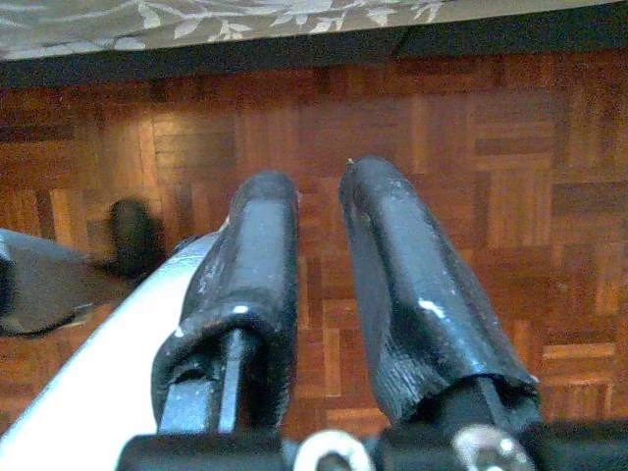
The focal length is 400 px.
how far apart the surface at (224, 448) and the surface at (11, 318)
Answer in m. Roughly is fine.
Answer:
0.36 m
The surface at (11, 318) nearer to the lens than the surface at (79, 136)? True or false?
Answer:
True
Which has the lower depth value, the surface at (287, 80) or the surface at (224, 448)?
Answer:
The surface at (224, 448)
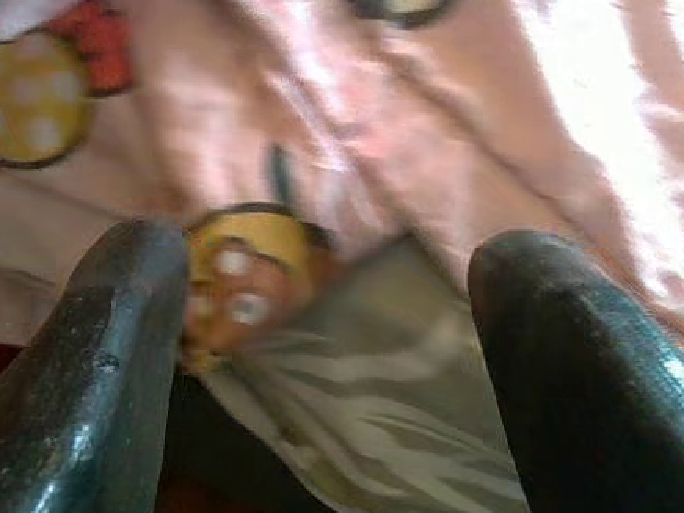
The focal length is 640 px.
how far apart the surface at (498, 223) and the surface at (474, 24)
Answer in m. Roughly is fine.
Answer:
0.10 m
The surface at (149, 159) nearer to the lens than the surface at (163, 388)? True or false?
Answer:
False
